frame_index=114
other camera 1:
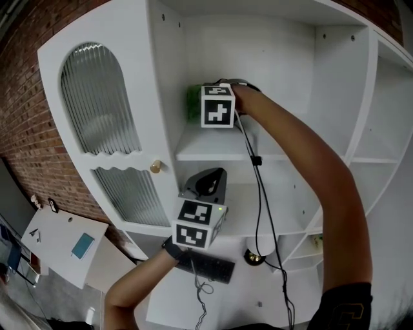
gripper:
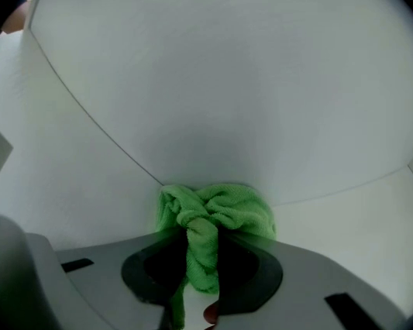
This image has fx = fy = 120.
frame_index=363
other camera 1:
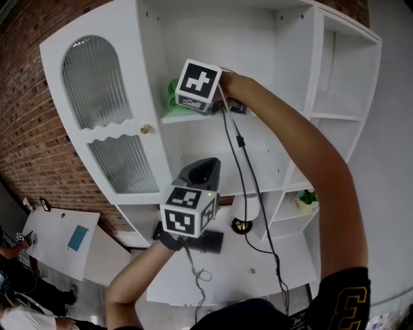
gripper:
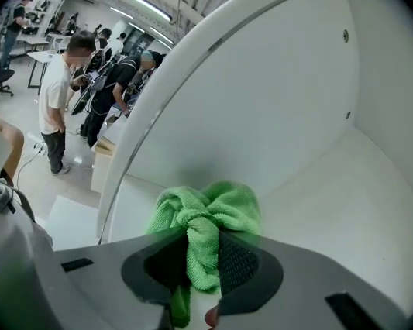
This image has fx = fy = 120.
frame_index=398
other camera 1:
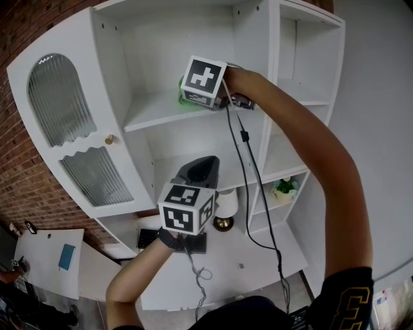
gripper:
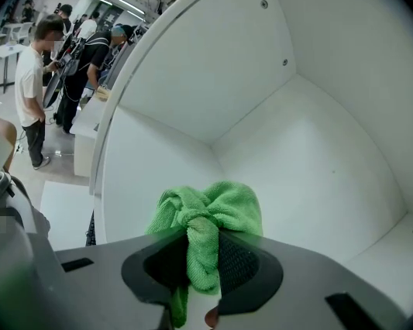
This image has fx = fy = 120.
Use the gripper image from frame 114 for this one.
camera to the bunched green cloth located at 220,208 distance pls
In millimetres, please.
93
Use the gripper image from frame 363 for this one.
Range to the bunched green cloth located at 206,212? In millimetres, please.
95
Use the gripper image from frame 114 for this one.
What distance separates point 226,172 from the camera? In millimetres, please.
97
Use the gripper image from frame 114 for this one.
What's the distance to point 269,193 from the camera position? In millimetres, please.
101
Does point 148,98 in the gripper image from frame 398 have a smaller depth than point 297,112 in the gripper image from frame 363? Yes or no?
No.
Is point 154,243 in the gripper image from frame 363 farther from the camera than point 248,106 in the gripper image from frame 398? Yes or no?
No.
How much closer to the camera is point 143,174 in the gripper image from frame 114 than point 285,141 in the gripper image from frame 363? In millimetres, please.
35
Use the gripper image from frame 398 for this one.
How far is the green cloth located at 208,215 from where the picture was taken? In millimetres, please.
93
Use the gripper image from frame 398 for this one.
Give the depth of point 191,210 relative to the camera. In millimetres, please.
94
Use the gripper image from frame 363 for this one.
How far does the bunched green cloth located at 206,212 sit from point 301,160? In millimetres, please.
187
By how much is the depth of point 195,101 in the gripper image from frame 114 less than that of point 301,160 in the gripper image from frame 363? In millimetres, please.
111
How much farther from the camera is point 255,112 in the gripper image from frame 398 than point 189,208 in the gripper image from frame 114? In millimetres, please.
172
